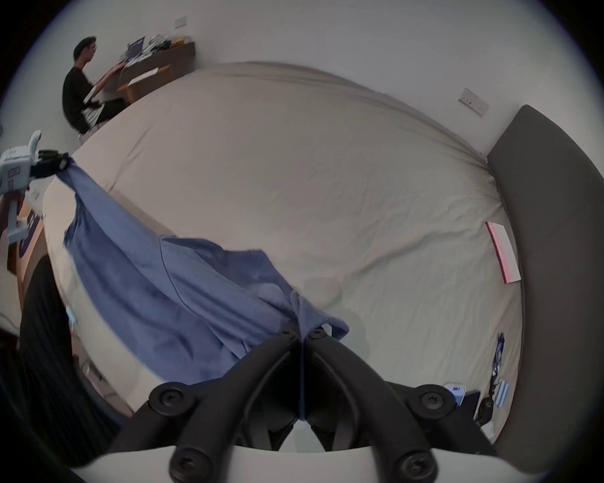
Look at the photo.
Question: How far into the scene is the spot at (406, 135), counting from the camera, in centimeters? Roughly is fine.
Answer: Roughly 56 centimeters

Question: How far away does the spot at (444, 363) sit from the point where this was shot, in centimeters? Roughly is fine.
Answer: Roughly 23 centimeters

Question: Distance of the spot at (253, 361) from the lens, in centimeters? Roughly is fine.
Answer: Roughly 7 centimeters

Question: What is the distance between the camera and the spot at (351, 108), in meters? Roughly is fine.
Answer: Roughly 0.60 meters

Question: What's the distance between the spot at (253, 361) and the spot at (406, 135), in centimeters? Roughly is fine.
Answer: Roughly 78 centimeters

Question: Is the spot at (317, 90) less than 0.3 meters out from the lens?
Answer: No

